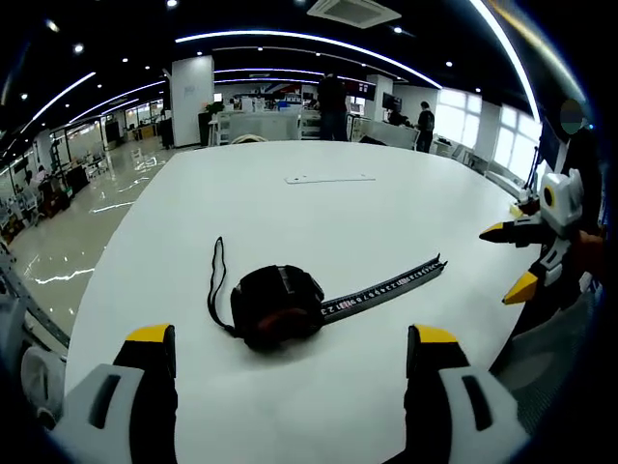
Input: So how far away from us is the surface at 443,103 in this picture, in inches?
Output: 166.6
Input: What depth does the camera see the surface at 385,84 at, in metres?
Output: 5.090
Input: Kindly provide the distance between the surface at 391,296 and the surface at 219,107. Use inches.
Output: 159.5
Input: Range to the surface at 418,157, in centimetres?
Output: 117.2
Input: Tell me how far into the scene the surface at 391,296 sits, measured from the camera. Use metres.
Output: 0.255
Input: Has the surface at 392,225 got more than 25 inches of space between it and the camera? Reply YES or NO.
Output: NO
